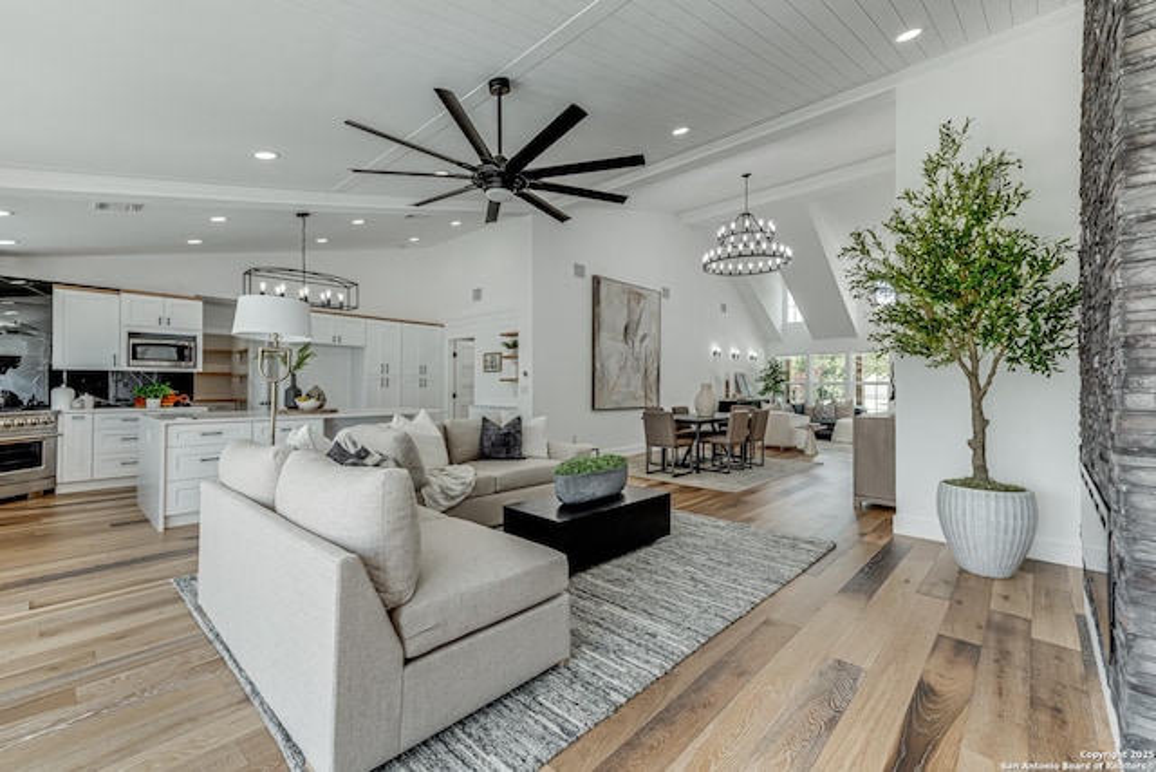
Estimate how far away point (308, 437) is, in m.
2.896
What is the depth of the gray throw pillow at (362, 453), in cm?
277.0
